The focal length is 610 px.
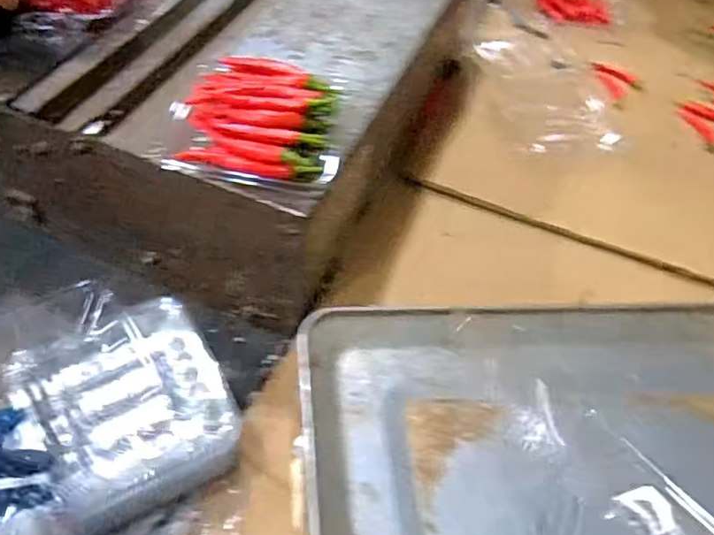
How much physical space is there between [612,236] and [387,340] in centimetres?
32.5

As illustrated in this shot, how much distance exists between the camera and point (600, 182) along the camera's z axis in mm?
660

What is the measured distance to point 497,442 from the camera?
37.6cm

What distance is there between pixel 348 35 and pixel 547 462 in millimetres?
388

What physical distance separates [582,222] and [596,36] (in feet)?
1.136

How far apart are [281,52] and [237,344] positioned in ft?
0.850

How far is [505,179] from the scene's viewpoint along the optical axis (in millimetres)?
648

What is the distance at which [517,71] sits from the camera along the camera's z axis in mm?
782

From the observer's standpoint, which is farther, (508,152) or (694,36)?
(694,36)

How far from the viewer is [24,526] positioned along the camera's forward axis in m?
0.373

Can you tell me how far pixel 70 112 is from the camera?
46.4 cm

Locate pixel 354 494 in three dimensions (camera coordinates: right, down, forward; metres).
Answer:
(-0.004, 0.123, 0.345)

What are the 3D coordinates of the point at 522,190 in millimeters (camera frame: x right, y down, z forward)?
(161, -79, 642)

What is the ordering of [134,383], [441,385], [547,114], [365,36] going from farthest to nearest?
[547,114]
[365,36]
[134,383]
[441,385]

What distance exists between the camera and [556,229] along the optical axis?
2.059 feet

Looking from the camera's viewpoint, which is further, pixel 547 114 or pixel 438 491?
pixel 547 114

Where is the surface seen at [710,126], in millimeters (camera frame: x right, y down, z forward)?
(383, -159, 732)

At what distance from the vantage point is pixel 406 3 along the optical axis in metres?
0.587

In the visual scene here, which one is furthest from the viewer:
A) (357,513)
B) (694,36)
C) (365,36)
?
(694,36)

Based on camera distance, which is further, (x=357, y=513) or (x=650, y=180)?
(x=650, y=180)

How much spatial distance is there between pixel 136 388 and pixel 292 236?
162 millimetres

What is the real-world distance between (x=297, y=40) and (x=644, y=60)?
493 millimetres

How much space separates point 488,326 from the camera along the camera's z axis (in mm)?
423
